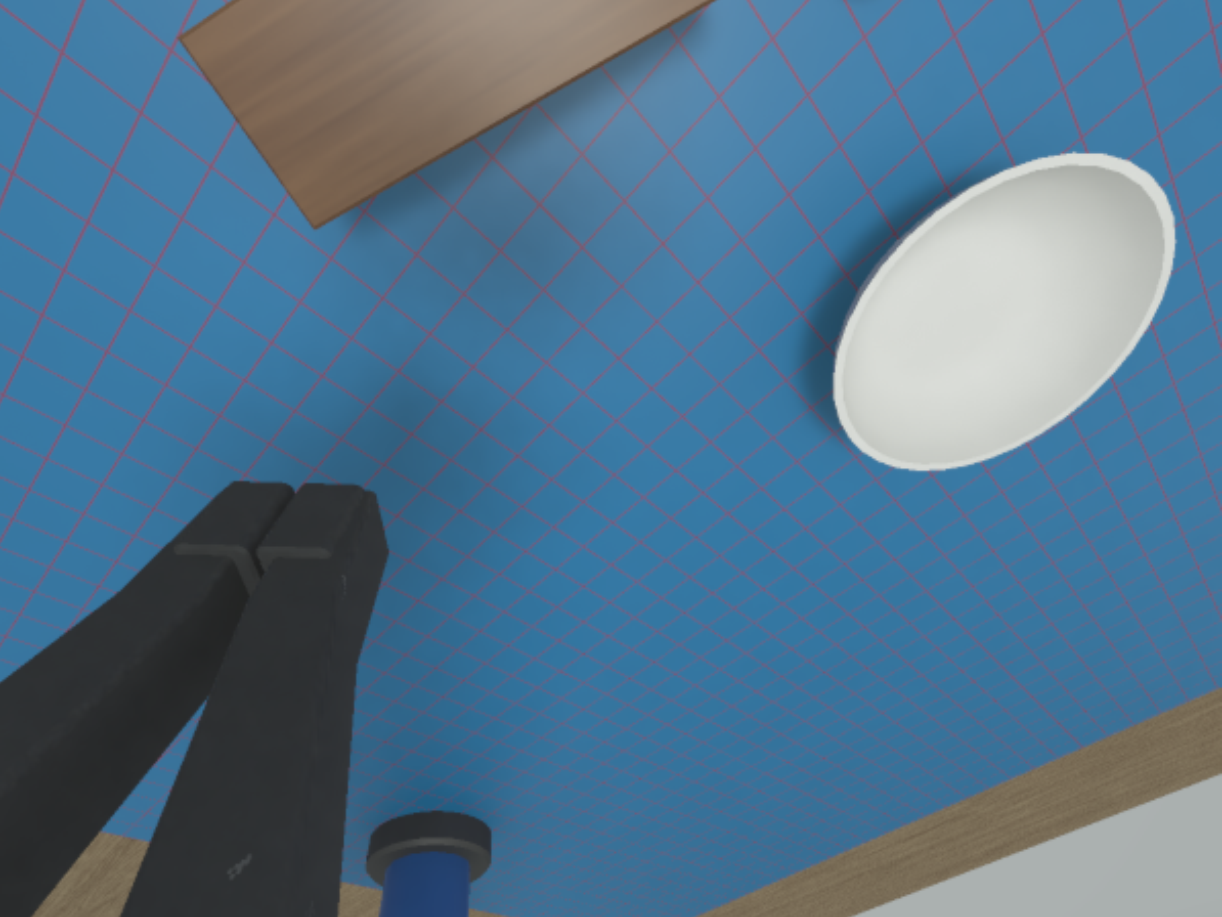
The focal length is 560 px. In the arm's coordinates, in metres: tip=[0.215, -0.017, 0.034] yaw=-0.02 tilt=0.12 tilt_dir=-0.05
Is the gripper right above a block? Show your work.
Block: at (416, 62)
Where the gripper would land: (407, 295)
Offset right in the image ~ 0.017 m
Offset up in the image ~ 0.063 m
Image right, in the arm's axes = (cos(yaw), sin(yaw)) = (cos(-0.02), sin(-0.02)) = (1.000, -0.020)
Image up, in the arm's axes = (-sin(yaw), cos(yaw)) = (0.020, 1.000)
Move = offset right * image right + offset up * image up = 0.017 * (1.000, -0.020) + 0.063 * (0.020, 1.000) = (0.018, 0.063) m
Target = tip + move = (0.215, -0.017) + (0.018, 0.063) = (0.233, 0.046) m
Length of the move = sqrt(0.018**2 + 0.063**2) = 0.066 m
Lined up (within 0.02 m)? 0.066 >= 0.02, so no
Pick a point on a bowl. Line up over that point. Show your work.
Bowl: at (1001, 312)
Where the gripper would land: (407, 295)
Offset right in the image ~ 0.218 m
Offset up in the image ~ -0.008 m
Image right, in the arm's axes = (cos(yaw), sin(yaw)) = (cos(-0.02), sin(-0.02)) = (1.000, -0.020)
Image up, in the arm's axes = (-sin(yaw), cos(yaw)) = (0.020, 1.000)
Move = offset right * image right + offset up * image up = 0.218 * (1.000, -0.020) + (-0.008) * (0.020, 1.000) = (0.218, -0.012) m
Target = tip + move = (0.215, -0.017) + (0.218, -0.012) = (0.433, -0.029) m
Length of the move = sqrt(0.218**2 + (-0.012)**2) = 0.218 m
Lined up to begin with (within 0.02 m)? 0.218 >= 0.02, so no
